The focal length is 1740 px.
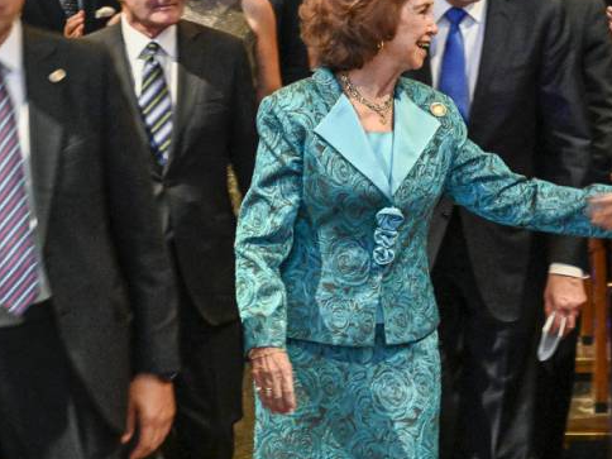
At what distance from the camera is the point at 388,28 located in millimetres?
3865

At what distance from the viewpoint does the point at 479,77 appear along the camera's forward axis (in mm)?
4826

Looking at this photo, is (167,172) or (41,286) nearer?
(41,286)

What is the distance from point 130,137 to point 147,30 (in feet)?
4.71

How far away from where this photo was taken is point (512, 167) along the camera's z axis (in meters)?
4.85

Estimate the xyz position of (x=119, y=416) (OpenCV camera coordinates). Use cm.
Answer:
(-37, 37, 353)

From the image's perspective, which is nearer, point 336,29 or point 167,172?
point 336,29

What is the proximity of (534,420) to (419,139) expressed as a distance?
1468 mm

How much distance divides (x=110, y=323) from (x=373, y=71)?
2.89 ft

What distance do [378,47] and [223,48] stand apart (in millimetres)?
1188

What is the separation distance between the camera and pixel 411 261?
3.92 meters

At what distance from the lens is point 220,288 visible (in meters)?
4.97

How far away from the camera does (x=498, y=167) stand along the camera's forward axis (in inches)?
162

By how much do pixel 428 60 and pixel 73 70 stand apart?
5.15 feet

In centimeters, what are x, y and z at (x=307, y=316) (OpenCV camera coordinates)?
(0, 19, 384)

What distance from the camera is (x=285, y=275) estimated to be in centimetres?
388

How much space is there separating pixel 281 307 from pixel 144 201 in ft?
1.30

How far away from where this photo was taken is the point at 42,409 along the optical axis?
11.3 ft

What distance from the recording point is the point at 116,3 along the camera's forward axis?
253 inches

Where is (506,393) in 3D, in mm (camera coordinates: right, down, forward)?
(564, 464, 4884)
